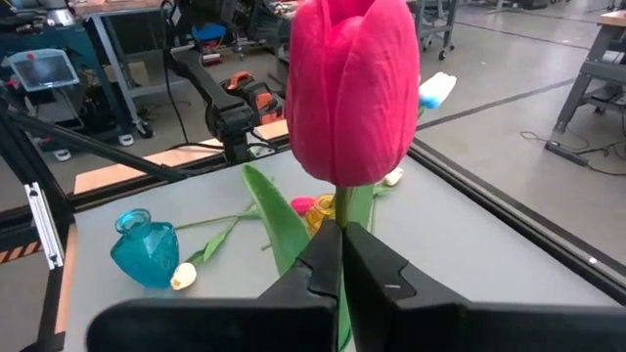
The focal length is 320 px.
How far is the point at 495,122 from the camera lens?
262.8cm

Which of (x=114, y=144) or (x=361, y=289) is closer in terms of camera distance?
(x=361, y=289)

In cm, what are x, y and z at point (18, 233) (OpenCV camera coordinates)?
(-54.9, 10.2, 58.0)

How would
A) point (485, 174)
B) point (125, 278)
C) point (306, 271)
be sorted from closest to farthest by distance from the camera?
1. point (306, 271)
2. point (125, 278)
3. point (485, 174)

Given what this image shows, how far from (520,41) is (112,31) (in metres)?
4.952

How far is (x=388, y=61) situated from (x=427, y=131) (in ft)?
8.701

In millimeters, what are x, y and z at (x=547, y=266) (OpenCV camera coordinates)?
(364, 138, 490)

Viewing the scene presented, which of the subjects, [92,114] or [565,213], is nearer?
[565,213]

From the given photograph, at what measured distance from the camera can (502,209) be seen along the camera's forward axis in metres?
0.580

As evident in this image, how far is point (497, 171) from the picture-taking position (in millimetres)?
2087

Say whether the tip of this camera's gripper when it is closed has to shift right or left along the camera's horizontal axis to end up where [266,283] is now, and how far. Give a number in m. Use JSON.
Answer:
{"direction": "left", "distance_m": 0.085}

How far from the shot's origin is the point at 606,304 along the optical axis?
1.433 feet

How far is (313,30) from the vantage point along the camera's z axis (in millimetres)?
82

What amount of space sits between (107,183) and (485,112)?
2.931 m

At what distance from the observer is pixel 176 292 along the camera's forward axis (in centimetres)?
47.7

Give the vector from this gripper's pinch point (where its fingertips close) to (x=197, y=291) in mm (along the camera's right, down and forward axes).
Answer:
(-190, 155, 370)

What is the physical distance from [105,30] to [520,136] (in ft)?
10.435

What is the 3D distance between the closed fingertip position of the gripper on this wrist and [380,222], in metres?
0.492

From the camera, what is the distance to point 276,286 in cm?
6.2

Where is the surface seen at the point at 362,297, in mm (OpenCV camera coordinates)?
(12, 30, 79)

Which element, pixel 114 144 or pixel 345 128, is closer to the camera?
pixel 345 128

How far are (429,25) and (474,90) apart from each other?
4.108 ft

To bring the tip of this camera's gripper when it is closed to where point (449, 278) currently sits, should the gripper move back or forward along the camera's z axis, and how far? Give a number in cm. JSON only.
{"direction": "forward", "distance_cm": 37.2}

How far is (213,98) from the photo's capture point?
2.199 feet

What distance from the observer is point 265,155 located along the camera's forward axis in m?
0.752

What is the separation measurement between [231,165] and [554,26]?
6.203 meters

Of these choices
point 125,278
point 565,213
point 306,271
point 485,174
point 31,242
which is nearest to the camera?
point 306,271
